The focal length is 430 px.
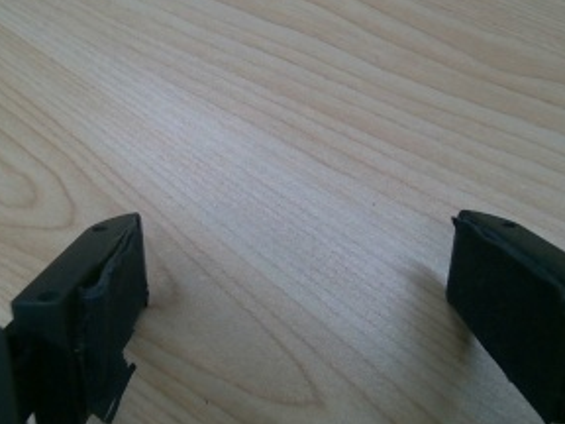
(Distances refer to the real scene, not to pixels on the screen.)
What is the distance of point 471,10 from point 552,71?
3.7 cm

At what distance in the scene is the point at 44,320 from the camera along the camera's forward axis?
6.0 centimetres

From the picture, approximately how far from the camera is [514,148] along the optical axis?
5.20 inches

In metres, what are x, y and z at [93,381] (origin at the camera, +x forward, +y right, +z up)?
(0.067, -0.030, -0.027)

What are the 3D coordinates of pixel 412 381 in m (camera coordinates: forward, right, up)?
(0.099, 0.030, -0.039)

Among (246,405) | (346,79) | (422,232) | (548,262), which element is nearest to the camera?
(548,262)

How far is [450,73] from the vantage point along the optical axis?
146 millimetres

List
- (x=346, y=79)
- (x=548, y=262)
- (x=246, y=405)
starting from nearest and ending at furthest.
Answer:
(x=548, y=262) → (x=246, y=405) → (x=346, y=79)

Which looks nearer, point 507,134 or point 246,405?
point 246,405

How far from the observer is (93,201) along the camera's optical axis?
116mm

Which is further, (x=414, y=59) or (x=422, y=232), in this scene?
(x=414, y=59)

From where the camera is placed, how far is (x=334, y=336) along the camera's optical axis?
4.03 inches

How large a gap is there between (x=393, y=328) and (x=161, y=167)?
76mm

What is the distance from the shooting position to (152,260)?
4.31 inches

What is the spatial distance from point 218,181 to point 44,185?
0.163 feet

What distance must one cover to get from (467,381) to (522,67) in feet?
0.357

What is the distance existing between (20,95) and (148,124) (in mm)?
45

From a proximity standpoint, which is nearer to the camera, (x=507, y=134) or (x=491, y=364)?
(x=491, y=364)

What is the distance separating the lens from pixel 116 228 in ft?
0.274

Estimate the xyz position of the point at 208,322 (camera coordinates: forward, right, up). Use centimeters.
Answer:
(10.2, -1.8, -2.7)

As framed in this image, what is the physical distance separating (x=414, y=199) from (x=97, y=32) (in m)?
0.123

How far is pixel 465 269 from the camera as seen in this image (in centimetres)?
8.8

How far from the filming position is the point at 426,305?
10.7 cm
